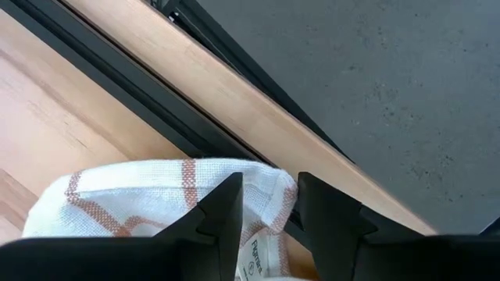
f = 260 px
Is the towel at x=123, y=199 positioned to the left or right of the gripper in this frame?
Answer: left
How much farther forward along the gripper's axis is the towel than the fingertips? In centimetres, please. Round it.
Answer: 1 cm
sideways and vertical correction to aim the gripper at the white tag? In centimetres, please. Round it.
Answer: 1 cm left, 5 cm down
